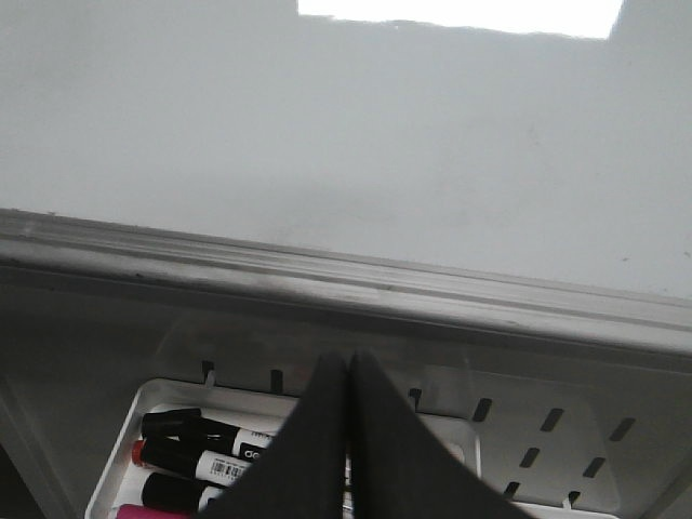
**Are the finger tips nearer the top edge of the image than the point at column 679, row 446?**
Yes.

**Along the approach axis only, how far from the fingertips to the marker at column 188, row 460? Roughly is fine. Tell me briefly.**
13cm ahead.

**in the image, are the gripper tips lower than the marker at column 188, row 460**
No.

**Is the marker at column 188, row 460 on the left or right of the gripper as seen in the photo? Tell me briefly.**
Left for the marker at column 188, row 460.

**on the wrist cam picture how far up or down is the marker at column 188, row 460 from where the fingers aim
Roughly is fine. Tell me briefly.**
13cm down in the wrist view.

